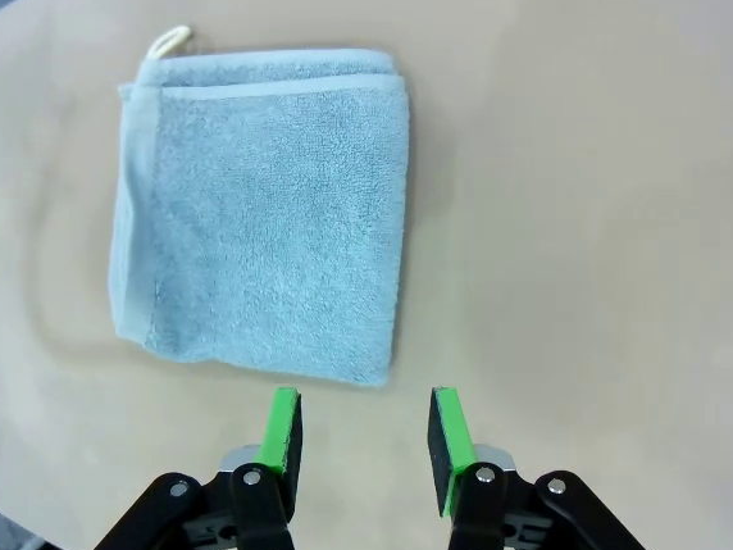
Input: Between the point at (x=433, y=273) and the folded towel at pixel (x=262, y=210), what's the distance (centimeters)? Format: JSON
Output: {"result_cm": 10.3}
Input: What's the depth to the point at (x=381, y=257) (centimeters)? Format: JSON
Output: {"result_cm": 24.9}
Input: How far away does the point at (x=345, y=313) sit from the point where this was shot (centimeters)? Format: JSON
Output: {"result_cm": 25.9}
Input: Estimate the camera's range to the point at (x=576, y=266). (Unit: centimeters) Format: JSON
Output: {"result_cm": 23.1}
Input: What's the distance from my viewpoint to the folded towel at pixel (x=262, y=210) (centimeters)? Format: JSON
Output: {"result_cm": 26.1}
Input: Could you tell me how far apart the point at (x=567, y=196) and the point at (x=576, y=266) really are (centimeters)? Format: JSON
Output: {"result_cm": 3.7}
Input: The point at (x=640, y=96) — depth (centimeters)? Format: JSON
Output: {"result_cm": 20.5}
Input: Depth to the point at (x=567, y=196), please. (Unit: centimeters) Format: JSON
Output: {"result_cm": 22.5}
